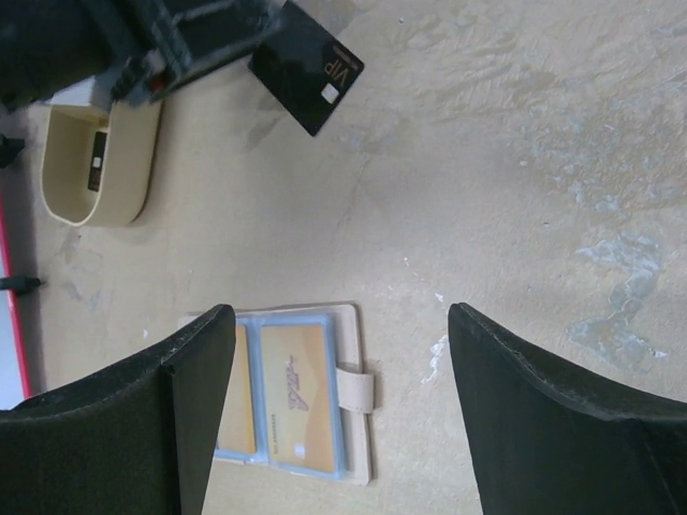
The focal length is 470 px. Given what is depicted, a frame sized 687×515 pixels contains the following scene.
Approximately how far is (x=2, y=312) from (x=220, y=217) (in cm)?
30.8

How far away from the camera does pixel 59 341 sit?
46.8cm

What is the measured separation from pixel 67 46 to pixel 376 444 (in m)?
0.259

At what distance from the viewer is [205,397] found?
0.380 ft

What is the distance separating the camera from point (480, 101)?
0.775ft

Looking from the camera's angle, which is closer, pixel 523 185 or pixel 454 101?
pixel 523 185

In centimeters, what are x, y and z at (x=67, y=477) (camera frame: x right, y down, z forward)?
(-3.6, 2.9, 6.0)

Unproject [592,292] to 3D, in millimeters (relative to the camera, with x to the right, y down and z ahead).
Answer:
(111, 16, 206)

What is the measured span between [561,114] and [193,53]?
0.596ft

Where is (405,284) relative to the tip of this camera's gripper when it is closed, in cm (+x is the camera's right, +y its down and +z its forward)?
(3.5, -0.3, 10.7)

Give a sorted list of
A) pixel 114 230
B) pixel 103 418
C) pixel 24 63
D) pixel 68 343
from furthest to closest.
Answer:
pixel 68 343
pixel 114 230
pixel 24 63
pixel 103 418

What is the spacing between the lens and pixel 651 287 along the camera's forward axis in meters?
0.194

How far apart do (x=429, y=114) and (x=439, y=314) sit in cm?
10.7

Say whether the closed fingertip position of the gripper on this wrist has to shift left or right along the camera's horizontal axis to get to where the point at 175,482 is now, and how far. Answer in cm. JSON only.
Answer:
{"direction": "left", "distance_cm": 3.4}

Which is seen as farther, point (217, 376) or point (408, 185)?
point (408, 185)

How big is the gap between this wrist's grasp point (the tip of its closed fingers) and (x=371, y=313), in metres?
0.122

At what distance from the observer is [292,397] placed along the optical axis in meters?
0.292

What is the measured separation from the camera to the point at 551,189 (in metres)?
0.216

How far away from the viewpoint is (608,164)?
20.4cm

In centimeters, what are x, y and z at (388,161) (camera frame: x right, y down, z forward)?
(2.5, -5.4, 26.4)

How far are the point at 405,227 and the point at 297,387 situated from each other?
0.392 ft

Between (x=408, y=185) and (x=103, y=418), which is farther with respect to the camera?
(x=408, y=185)

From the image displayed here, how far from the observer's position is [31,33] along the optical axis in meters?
0.208

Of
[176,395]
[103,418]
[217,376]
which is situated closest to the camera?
[103,418]

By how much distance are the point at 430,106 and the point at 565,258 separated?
0.105m

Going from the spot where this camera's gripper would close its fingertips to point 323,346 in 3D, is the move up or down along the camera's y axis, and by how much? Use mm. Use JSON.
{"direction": "down", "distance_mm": 35}

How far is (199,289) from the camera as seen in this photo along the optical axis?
0.351 meters
